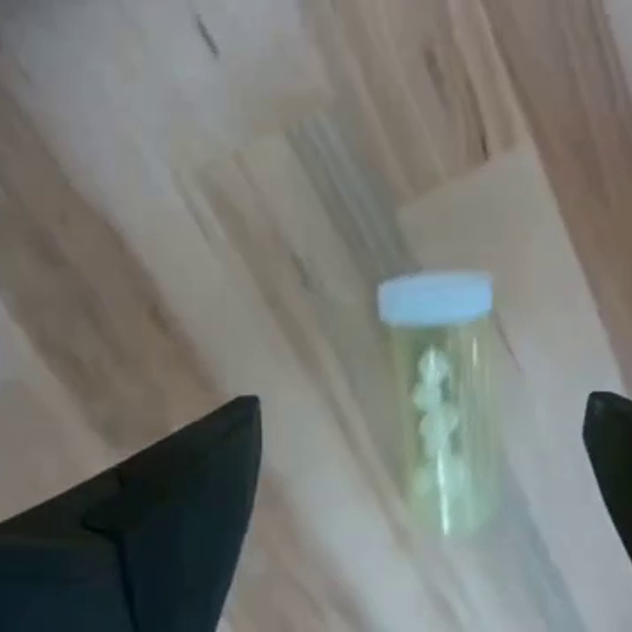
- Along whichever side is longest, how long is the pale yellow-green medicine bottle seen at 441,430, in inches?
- 3.0 in
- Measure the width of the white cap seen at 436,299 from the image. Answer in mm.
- 14 mm
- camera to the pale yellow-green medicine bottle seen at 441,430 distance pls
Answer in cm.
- 15.8 cm
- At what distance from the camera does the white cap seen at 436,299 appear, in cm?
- 14.5 cm
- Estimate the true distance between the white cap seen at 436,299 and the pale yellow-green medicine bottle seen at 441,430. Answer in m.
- 0.038 m
